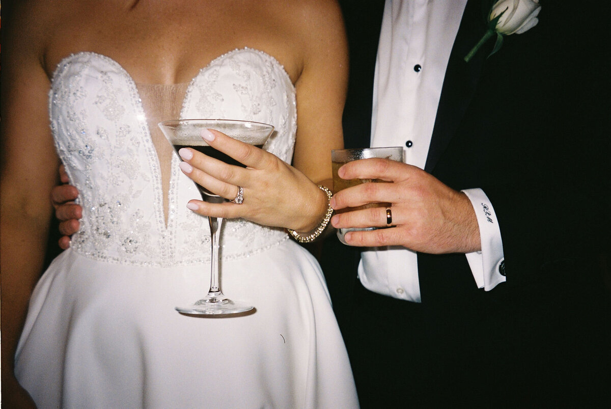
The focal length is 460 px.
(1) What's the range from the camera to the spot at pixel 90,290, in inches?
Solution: About 17.7 inches.
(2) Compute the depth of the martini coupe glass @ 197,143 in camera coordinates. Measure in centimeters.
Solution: 38.0 centimeters or so.
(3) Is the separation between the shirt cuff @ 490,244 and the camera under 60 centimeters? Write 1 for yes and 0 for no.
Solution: 1
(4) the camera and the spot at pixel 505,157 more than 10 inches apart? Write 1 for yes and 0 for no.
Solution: 1
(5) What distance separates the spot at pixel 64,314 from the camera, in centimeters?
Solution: Roughly 46.2 centimeters.
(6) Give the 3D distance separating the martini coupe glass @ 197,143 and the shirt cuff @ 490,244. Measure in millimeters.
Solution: Estimated: 299 millimeters.
